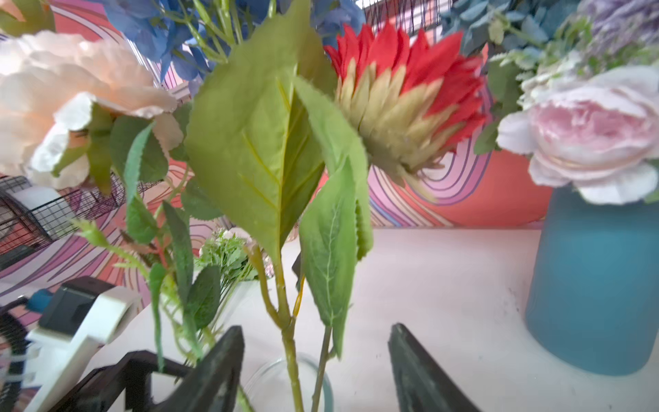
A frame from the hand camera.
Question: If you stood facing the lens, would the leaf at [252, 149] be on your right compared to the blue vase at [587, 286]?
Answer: yes

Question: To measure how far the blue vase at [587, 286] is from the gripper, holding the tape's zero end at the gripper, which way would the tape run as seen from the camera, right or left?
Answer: right

